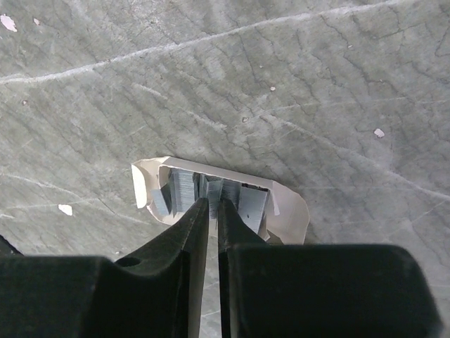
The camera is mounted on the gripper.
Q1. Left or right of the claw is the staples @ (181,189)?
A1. left

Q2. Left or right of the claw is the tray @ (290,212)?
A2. right

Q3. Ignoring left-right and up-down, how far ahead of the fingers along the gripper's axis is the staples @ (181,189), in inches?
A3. 0.3

